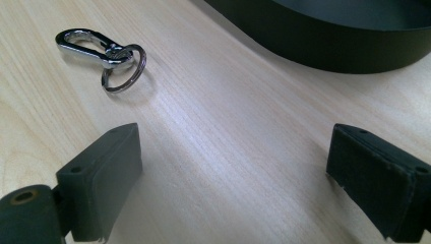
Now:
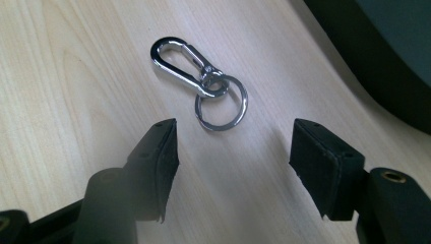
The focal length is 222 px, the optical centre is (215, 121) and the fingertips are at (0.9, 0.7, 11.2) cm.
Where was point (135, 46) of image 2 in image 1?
[47, 43]
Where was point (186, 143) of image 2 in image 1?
[91, 113]
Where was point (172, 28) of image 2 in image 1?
[82, 25]
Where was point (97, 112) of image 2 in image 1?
out of view
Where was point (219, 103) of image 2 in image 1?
[126, 72]
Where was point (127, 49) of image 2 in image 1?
[38, 46]
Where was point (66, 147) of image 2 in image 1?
out of view
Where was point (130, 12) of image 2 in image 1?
[44, 20]
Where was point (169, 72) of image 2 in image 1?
[72, 50]
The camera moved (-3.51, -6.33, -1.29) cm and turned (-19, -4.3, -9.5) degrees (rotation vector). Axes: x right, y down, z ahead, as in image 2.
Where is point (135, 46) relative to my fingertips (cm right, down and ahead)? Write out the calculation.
Same point in image 1: (47, 43)
Lens distortion: small
With the camera's turn undone = (47, 43) rotated by (19, 4.3, 9.5) degrees = (63, -79)
Shift in y = -79 − 46 = -125 px
Pixels from centre = -79 − 121 = -200 px
Depth = (focal length × move down − pixels from centre × move ahead) / shift = (222 × (-6.33) − (-200) × (-1.29)) / (-125) = (-1405.26 − 258) / (-125) = -1663.26 / (-125) = 13.3 cm
Right of the camera = (x − centre x) × depth / focal length = (135 − 215) × 13.3 / 222 = -4.8 cm
Down from the camera = (y − centre y) × depth / focal length = (46 − 121) × 13.3 / 222 = -4.5 cm
Offset = (right, down, depth) − fingertips = (-4.8, -4.5, 13.3) − (0.9, 0.7, 11.2) = (-5.7, -5.2, 2.1) cm
Between the fingers? no
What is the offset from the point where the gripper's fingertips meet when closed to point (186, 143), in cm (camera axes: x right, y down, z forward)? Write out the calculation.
Same point in image 1: (91, 113)
Lens distortion: small
With the camera's turn undone = (91, 113) rotated by (19, 4.3, 9.5) degrees = (112, 17)
Shift in y = 17 − 143 = -126 px
Pixels from centre = 17 − 121 = -104 px
Depth = (focal length × move down − pixels from centre × move ahead) / shift = (222 × (-6.33) − (-104) × (-1.29)) / (-126) = (-1405.26 − 134.16) / (-126) = -1539.42 / (-126) = 12.2 cm
Right of the camera = (x − centre x) × depth / focal length = (186 − 215) × 12.2 / 222 = -1.6 cm
Down from the camera = (y − centre y) × depth / focal length = (143 − 121) × 12.2 / 222 = 1.2 cm
Offset = (right, down, depth) − fingertips = (-1.6, 1.2, 12.2) − (0.9, 0.7, 11.2) = (-2.5, 0.5, 1.0) cm
Between the fingers? maybe
